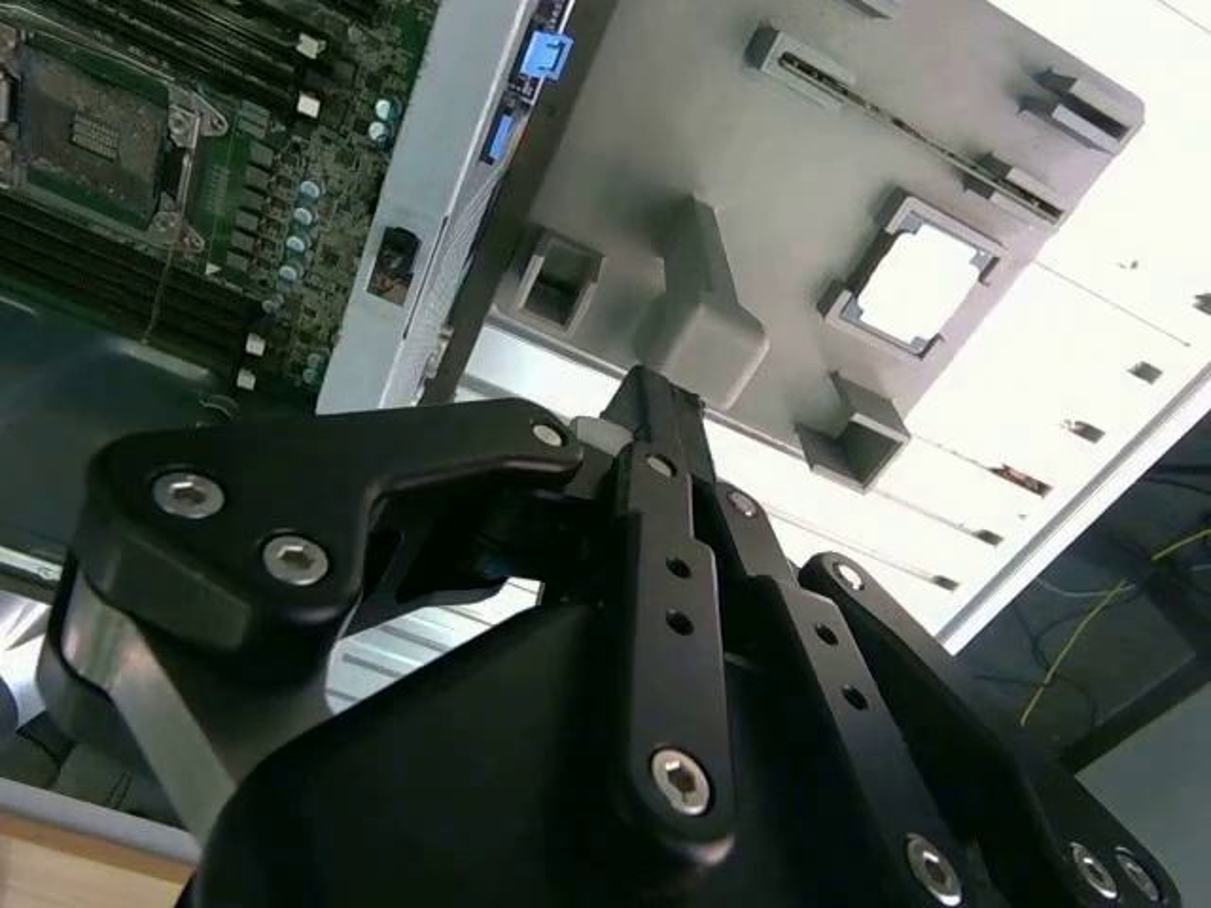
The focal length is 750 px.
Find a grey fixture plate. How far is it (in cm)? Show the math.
Position in the image: (674, 122)
Edges: (578, 86), (1008, 285)
Apparent size = √((1008 - 578)² + (285 - 86)²) = 474 px
True size ≈ 21.6 cm
Distance = focal length × true size / apparent size = 750 × 21.6 / 474 = 34.2 cm
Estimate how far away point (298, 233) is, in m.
0.34
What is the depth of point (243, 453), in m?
0.08
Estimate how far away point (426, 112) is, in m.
0.17
